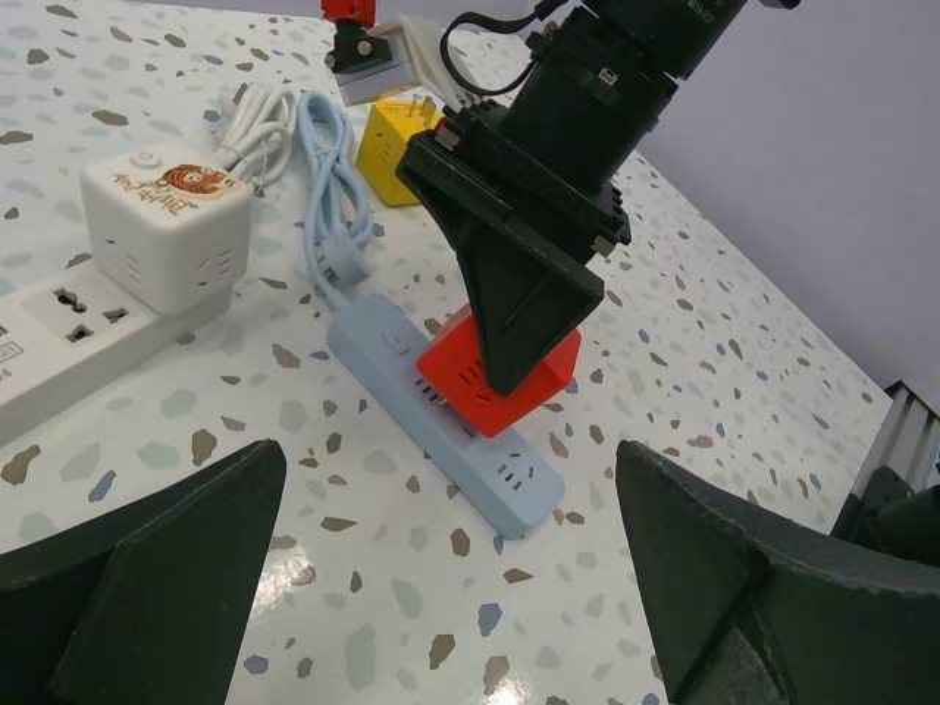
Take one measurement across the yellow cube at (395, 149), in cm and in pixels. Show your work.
True span ≈ 8.5 cm
Edges: (382, 201), (409, 99)
Span in pixels = √((409 − 382)² + (201 − 99)²) = 106 px
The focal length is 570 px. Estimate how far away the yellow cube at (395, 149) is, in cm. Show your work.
Distance = focal length × true span ÷ span in pixels = 570 × 8.5 ÷ 106 = 45.7 cm
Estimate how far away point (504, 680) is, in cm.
28.7
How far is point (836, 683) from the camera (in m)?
0.060
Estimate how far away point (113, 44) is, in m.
0.443
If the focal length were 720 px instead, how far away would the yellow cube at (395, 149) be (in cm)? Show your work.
Distance = focal length × true span ÷ span in pixels = 720 × 8.5 ÷ 106 = 57.7 cm
